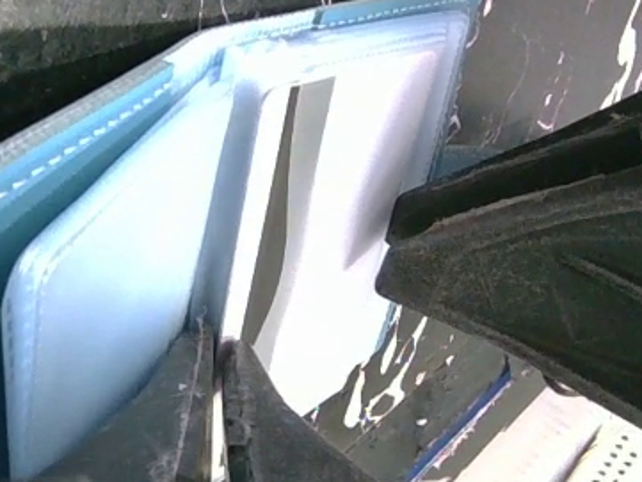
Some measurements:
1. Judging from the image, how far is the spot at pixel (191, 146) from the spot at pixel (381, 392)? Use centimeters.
16.5 centimeters
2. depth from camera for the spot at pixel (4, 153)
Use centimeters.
9.1 centimeters
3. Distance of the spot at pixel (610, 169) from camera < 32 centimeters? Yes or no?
yes
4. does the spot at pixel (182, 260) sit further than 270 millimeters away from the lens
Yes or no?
no
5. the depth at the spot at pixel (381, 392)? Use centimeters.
26.3 centimeters
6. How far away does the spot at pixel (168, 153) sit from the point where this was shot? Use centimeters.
11.2 centimeters
